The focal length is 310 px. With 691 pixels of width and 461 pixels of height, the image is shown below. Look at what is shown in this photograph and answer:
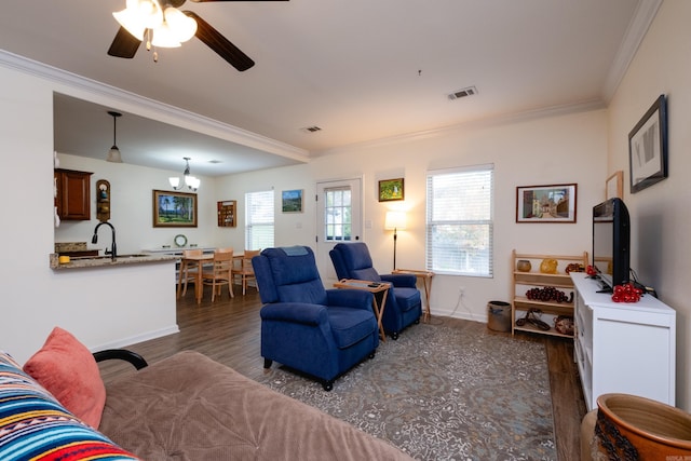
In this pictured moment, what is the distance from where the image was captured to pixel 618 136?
2871 mm

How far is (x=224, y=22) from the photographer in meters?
2.09

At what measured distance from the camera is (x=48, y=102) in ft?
8.89

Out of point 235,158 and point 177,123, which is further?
point 235,158

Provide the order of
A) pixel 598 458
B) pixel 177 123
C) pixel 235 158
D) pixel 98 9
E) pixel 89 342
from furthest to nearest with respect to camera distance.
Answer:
pixel 235 158 → pixel 177 123 → pixel 89 342 → pixel 98 9 → pixel 598 458

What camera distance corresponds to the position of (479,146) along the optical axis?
4016 millimetres

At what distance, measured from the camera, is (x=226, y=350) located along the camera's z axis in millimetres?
3107

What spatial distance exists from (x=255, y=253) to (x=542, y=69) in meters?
4.91

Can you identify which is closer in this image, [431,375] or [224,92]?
[431,375]

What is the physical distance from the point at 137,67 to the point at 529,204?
13.9 feet

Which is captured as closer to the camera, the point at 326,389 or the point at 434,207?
the point at 326,389

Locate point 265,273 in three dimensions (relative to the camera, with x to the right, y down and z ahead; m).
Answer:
(-0.70, 0.37, 2.68)

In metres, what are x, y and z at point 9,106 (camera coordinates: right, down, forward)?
(-2.73, -1.01, 2.52)

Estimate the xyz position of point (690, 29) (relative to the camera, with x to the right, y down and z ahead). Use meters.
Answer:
(1.67, -0.97, 1.50)

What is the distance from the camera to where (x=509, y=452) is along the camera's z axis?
168 centimetres

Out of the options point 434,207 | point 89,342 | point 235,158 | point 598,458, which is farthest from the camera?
point 235,158

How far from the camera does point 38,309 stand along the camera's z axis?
2.71 meters

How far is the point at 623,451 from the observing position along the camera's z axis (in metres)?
1.00

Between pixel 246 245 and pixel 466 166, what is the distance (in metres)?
4.73

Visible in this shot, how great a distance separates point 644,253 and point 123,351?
3320mm

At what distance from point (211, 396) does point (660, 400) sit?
7.16 ft

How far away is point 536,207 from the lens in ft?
12.1

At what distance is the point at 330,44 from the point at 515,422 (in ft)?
9.46
